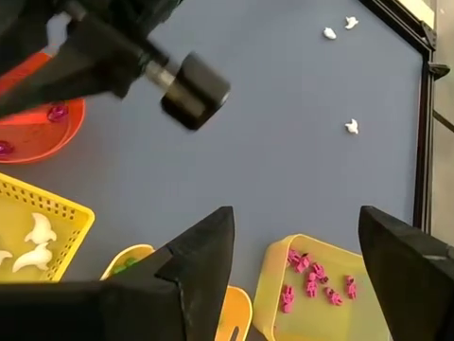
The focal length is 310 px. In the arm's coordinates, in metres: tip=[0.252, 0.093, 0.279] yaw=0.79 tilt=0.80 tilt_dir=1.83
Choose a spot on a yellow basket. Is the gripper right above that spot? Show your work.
Yellow basket: at (5, 199)
Where the gripper would land: (165, 252)
Gap right in the image ≈ -0.154 m
Gap up in the image ≈ 0.045 m
Image right, in the arm's axes = (cos(yaw), sin(yaw)) = (cos(0.79), sin(0.79)) = (0.704, 0.710)
Image up, in the arm's axes = (-sin(yaw), cos(yaw)) = (-0.710, 0.704)
Move = gap right × image right + gap up × image up = -0.154 × (0.704, 0.710) + 0.045 × (-0.710, 0.704) = (-0.140, -0.078) m
Goal = tip + move = (0.252, 0.093) + (-0.140, -0.078) = (0.112, 0.015) m
Distance to move = √((-0.140)² + (-0.078)²) = 0.160 m
Lined up (within 0.02 m)? 0.160 ≥ 0.02, so no
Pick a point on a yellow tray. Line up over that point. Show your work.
Yellow tray: at (236, 311)
Where the gripper would land: (165, 252)
Gap right in the image ≈ 0.078 m
Gap up in the image ≈ -0.063 m
Image right, in the arm's axes = (cos(yaw), sin(yaw)) = (cos(0.79), sin(0.79)) = (0.704, 0.710)
Image up, in the arm's axes = (-sin(yaw), cos(yaw)) = (-0.710, 0.704)
Move = gap right × image right + gap up × image up = 0.078 × (0.704, 0.710) + (-0.063) × (-0.710, 0.704) = (0.100, 0.011) m
Goal = tip + move = (0.252, 0.093) + (0.100, 0.011) = (0.352, 0.104) m
Distance to move = √(0.100² + 0.011²) = 0.101 m
Lined up before the move (within 0.02 m)? 0.101 ≥ 0.02, so no
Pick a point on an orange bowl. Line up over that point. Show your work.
Orange bowl: at (22, 138)
Where the gripper would land: (165, 252)
Gap right in the image ≈ -0.154 m
Gap up in the image ≈ 0.107 m
Image right, in the arm's axes = (cos(yaw), sin(yaw)) = (cos(0.79), sin(0.79)) = (0.704, 0.710)
Image up, in the arm's axes = (-sin(yaw), cos(yaw)) = (-0.710, 0.704)
Move = gap right × image right + gap up × image up = -0.154 × (0.704, 0.710) + 0.107 × (-0.710, 0.704) = (-0.184, -0.034) m
Goal = tip + move = (0.252, 0.093) + (-0.184, -0.034) = (0.068, 0.059) m
Distance to move = √((-0.184)² + (-0.034)²) = 0.187 m
Lined up before the move (within 0.02 m)? 0.187 ≥ 0.02, so no
